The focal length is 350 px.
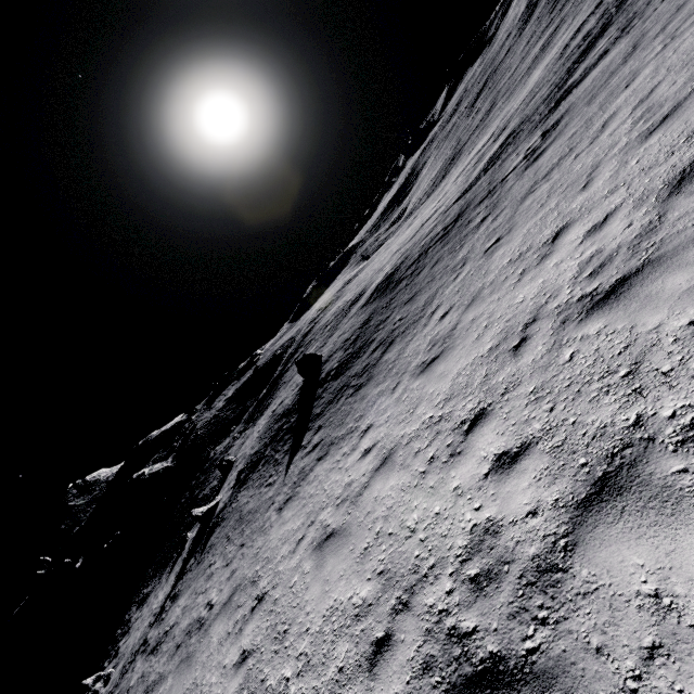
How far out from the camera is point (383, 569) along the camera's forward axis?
432 centimetres

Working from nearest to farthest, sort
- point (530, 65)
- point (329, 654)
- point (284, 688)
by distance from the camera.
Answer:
point (329, 654) < point (284, 688) < point (530, 65)

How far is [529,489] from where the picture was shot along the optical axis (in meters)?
3.29

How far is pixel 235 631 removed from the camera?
22.8 ft

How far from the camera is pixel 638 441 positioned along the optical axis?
106 inches

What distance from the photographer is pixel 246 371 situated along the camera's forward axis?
52.6 metres

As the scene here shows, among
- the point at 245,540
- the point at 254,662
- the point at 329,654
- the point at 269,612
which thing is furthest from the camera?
the point at 245,540

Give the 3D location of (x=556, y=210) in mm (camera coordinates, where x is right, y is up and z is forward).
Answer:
(4349, 2820, 7191)

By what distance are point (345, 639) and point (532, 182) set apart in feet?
37.0

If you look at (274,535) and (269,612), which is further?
(274,535)

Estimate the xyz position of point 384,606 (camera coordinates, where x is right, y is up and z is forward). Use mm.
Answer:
(417, -2896, 3869)

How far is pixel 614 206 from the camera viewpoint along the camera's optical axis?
537 cm

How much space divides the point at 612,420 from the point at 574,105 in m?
12.4

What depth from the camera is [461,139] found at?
33.2m

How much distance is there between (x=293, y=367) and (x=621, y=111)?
22.5 metres

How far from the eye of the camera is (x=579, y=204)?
6.47 metres

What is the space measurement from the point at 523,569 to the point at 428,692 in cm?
124

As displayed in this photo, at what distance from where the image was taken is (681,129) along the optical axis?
5105 mm

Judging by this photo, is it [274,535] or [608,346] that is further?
[274,535]

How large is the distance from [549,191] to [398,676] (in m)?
9.58

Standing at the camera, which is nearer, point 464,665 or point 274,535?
point 464,665

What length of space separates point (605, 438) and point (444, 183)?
95.9 ft

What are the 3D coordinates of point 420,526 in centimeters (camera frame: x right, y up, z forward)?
(90, -222, 429)
